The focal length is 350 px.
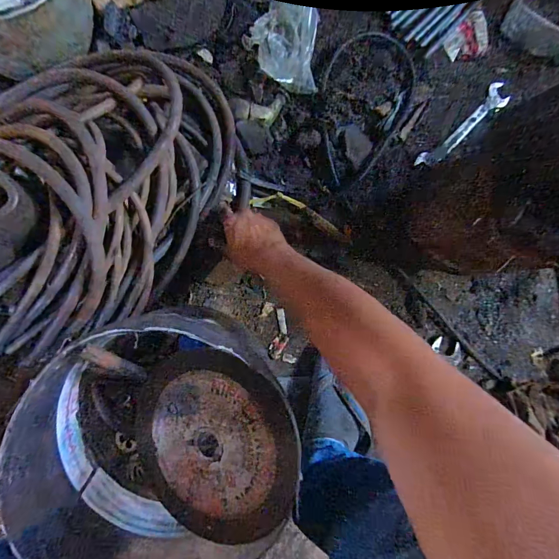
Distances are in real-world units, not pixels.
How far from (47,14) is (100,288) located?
37.6 cm

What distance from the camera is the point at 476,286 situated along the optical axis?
62.5cm

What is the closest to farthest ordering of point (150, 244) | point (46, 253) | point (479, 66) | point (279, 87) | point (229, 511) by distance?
1. point (229, 511)
2. point (46, 253)
3. point (150, 244)
4. point (279, 87)
5. point (479, 66)

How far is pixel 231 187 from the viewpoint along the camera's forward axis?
56.9 cm

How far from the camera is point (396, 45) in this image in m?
0.636

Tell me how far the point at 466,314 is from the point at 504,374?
128 mm

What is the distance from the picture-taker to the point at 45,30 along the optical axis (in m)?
0.476

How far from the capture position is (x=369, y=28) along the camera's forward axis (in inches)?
24.68

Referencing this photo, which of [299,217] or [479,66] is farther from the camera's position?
[479,66]

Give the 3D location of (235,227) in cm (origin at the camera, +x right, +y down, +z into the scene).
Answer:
(-6.1, -7.1, 48.1)

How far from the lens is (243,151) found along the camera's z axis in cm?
57.2

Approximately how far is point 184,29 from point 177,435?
638 mm

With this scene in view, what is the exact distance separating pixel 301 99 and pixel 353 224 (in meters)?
0.233

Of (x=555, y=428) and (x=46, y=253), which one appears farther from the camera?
(x=555, y=428)

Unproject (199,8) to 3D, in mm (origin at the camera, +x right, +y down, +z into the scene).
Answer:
(-138, -465, 599)

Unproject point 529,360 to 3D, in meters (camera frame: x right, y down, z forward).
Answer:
(0.462, 0.150, 0.645)

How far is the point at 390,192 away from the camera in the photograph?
24.25 inches

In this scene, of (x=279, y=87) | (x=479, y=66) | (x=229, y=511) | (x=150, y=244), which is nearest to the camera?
(x=229, y=511)

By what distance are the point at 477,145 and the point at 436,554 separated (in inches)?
26.56

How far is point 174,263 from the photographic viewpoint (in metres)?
0.530

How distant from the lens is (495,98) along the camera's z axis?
2.127 feet

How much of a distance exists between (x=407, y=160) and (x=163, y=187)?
42.5 cm

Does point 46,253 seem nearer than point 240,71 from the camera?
Yes
